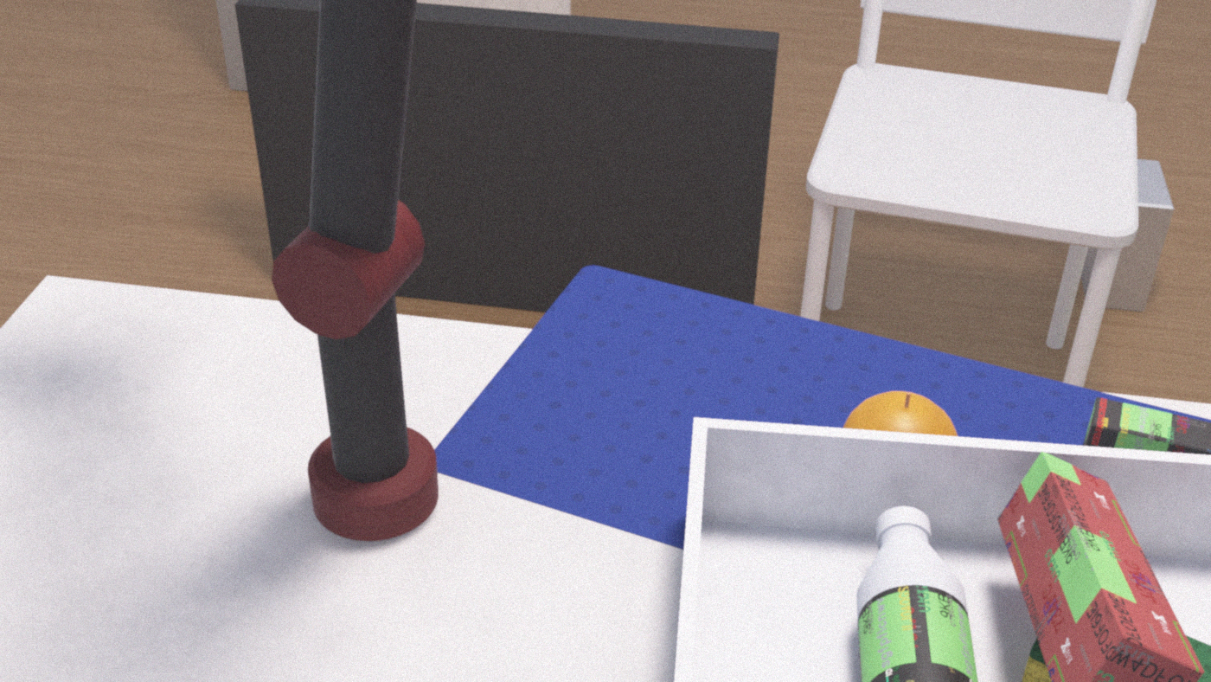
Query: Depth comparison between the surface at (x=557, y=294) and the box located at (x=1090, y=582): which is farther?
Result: the surface at (x=557, y=294)
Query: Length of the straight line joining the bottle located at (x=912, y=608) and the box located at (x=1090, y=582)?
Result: 9.3 centimeters
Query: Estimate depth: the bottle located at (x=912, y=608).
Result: 70.4 centimeters
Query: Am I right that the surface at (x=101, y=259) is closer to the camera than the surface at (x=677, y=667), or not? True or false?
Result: false
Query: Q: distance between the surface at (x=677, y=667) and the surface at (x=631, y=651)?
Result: 10.8 centimeters
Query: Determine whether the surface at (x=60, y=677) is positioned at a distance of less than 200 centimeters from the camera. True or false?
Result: true
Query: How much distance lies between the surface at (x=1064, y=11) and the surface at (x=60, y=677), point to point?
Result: 177.9 centimeters
